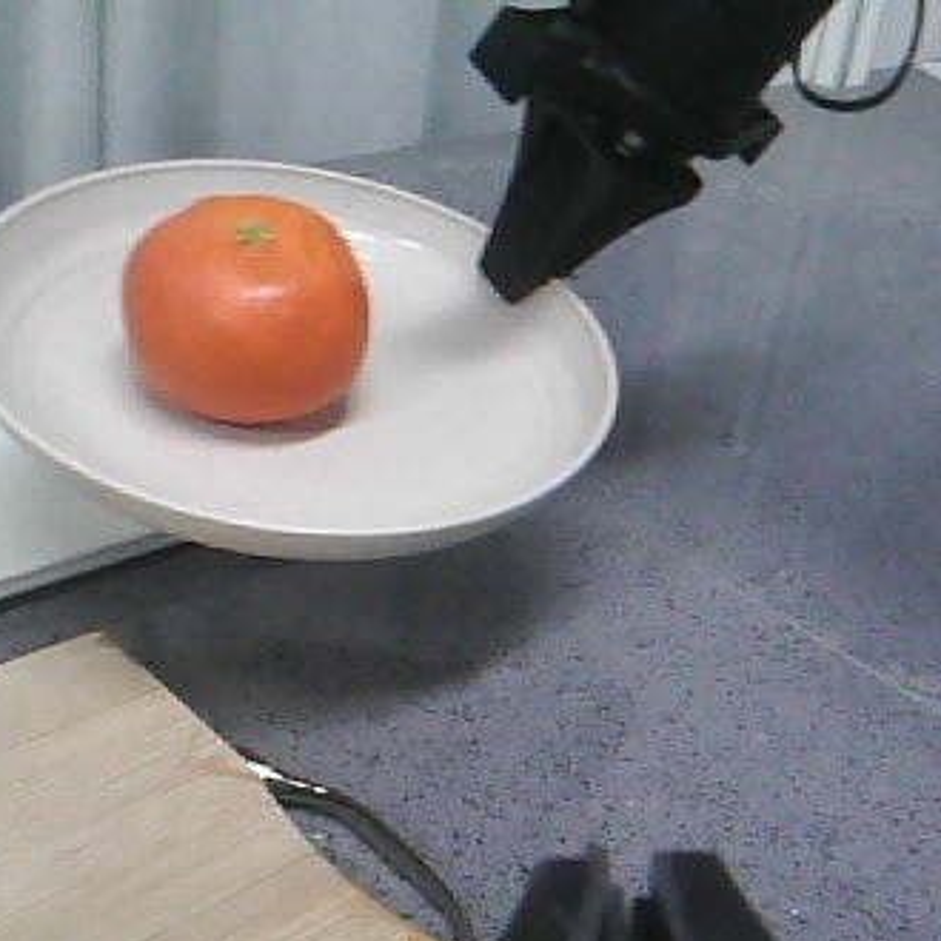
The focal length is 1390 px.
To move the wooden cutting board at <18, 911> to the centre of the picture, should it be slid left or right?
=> right
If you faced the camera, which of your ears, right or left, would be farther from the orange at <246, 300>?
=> left
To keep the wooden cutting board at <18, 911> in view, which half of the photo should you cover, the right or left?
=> right
